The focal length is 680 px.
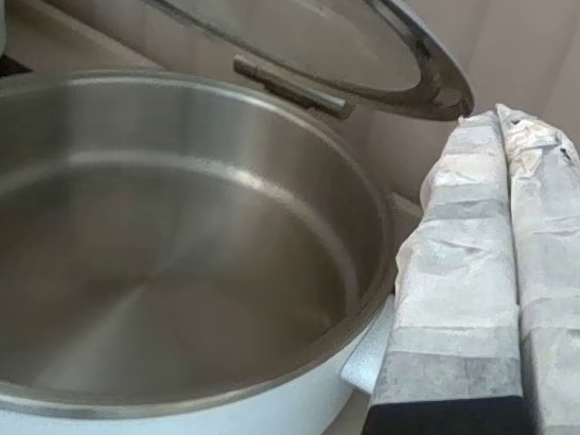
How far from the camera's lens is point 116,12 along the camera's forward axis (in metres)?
0.786

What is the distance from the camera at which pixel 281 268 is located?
0.561 meters

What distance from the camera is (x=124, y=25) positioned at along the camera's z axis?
2.590ft

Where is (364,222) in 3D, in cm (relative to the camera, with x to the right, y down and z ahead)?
(5.6, 0.3, 50.9)

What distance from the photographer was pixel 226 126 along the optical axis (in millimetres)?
588

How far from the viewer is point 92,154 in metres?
0.579

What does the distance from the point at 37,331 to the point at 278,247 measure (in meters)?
0.178

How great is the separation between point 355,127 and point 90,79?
0.228 meters

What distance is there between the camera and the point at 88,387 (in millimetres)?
470

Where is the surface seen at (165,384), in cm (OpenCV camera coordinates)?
(-7.6, 10.7, 47.4)

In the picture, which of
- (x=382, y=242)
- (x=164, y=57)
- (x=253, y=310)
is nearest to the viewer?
(x=382, y=242)

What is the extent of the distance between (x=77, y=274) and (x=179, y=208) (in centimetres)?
9.3

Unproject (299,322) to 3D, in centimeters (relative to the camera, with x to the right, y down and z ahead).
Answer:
(0.9, 7.8, 52.6)

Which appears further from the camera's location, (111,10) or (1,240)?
(111,10)

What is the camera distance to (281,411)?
0.387 m

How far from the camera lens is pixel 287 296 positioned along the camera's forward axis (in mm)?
545

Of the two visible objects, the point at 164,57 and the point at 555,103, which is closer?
the point at 555,103

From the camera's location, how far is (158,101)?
57.5cm

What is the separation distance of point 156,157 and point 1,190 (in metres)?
0.112

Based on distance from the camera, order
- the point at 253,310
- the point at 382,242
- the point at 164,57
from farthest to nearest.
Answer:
the point at 164,57 > the point at 253,310 > the point at 382,242

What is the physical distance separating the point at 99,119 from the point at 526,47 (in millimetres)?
341

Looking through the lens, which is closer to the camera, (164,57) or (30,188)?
(30,188)

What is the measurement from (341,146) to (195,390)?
248 mm
